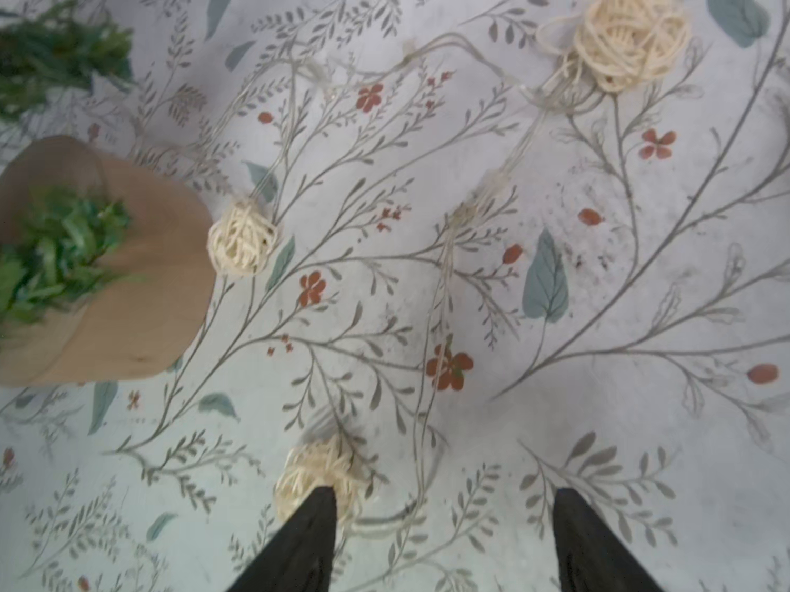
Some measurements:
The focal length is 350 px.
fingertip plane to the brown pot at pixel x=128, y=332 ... 7.6 centimetres
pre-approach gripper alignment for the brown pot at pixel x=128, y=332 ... 14.6 centimetres left / 0.7 centimetres up
